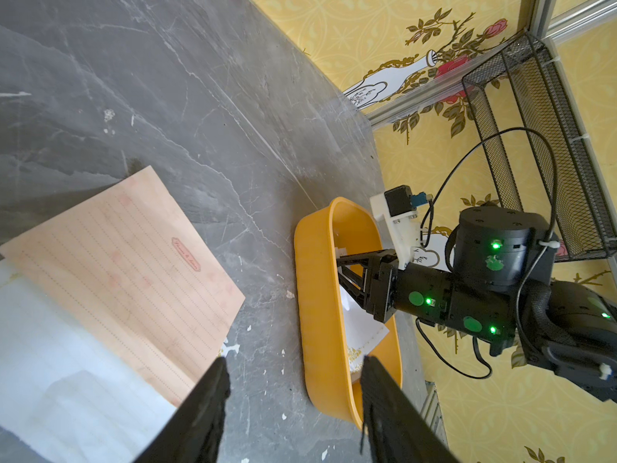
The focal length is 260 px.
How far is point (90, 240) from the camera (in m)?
0.158
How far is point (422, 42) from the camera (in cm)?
56.7
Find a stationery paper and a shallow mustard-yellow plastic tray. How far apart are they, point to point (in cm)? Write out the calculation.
Stationery paper: at (119, 257), depth ≈ 17.0 cm
Shallow mustard-yellow plastic tray: at (340, 225), depth ≈ 38.7 cm
Gap in the image plane ≈ 18.7 cm
Depth gap = 38.7 − 17.0 = 21.7 cm
Distance = √(gap in the image plane² + depth gap²) = √(18.7² + 21.7²) = 28.6 cm
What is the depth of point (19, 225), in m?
0.138
